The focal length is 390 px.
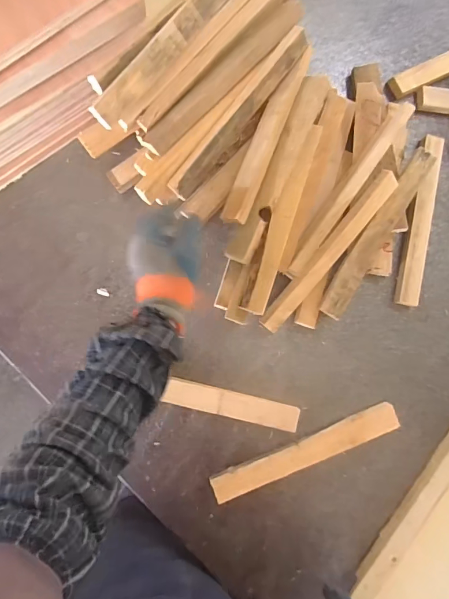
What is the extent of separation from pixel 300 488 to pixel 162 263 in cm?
39.8

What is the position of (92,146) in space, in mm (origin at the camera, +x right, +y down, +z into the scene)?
(-185, -214, 528)

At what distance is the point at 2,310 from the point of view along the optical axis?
0.57 meters

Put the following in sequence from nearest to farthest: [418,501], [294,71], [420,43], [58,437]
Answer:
[58,437] → [294,71] → [418,501] → [420,43]

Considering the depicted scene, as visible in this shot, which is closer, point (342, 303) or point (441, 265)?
point (342, 303)

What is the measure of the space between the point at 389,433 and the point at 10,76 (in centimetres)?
71.6

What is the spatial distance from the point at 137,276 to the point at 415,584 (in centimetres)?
58.0

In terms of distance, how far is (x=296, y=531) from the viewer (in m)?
0.60

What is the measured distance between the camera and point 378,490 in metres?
0.59

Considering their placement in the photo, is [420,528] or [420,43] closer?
[420,528]

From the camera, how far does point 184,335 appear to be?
57.6cm

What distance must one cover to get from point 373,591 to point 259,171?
61.2cm

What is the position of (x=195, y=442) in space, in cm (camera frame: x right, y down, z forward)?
(-4.4, 21.0, 58.6)

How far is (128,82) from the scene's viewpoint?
464 mm

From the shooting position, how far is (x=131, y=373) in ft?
1.33

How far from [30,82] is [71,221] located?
0.618 ft

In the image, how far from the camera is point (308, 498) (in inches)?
23.45

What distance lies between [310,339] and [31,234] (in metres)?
0.45

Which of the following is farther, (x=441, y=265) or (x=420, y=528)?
(x=441, y=265)

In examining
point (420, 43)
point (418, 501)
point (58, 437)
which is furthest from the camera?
point (420, 43)

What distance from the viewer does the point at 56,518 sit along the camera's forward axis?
1.048ft

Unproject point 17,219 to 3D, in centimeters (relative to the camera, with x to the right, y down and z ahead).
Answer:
(-30.9, -11.9, 56.8)

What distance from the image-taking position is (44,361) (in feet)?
1.86
